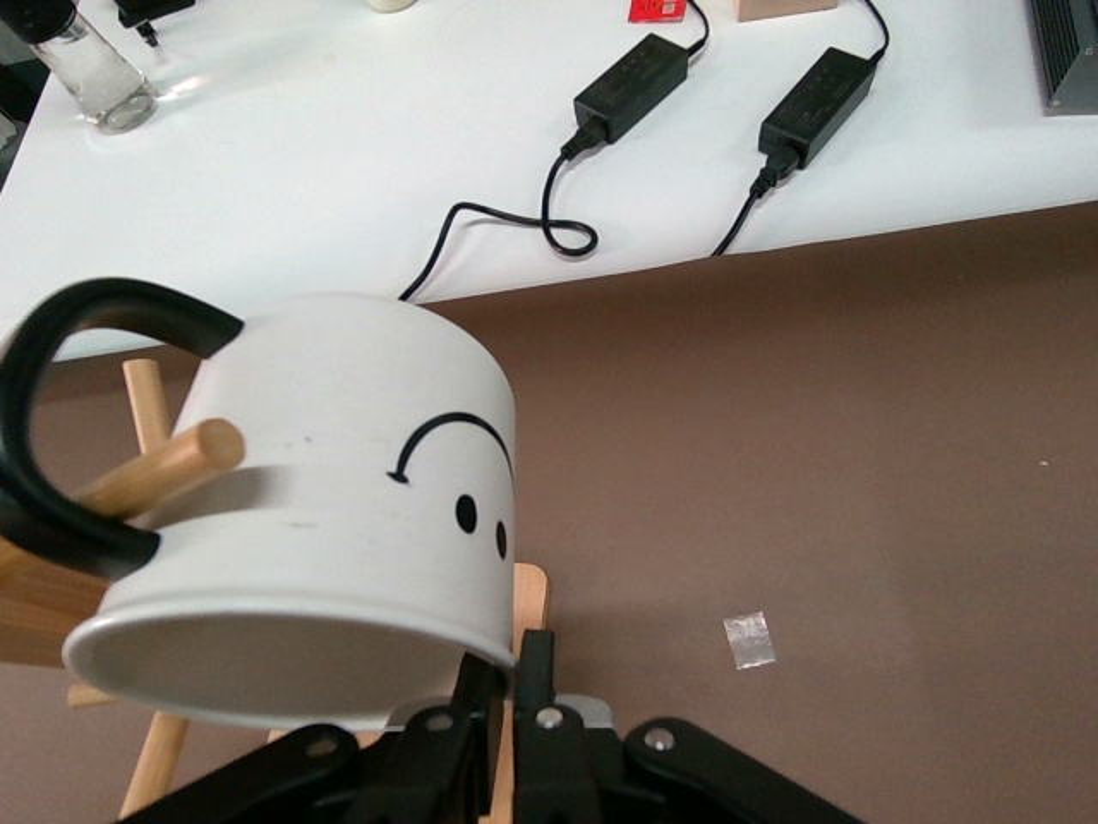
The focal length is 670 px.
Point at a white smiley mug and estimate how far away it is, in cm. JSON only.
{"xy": [321, 584], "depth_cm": 11.5}
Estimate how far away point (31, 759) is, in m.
0.43
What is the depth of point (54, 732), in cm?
43.8
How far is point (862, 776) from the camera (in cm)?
35.7
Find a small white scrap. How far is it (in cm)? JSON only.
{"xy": [748, 636], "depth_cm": 39.7}
